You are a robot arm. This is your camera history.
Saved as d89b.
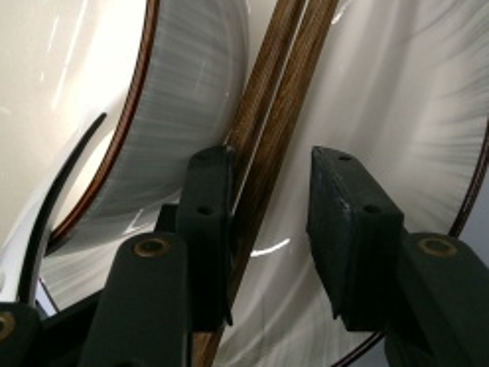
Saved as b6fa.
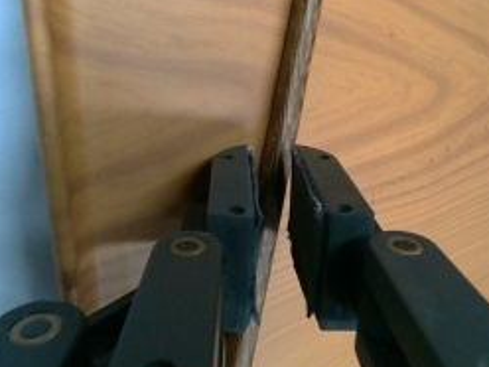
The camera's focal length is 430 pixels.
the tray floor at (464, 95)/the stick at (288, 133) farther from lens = tray floor
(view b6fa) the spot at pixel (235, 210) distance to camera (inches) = 3
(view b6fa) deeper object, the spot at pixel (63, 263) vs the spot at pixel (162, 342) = spot at pixel (63, 263)
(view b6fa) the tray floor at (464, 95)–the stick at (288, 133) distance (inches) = 4
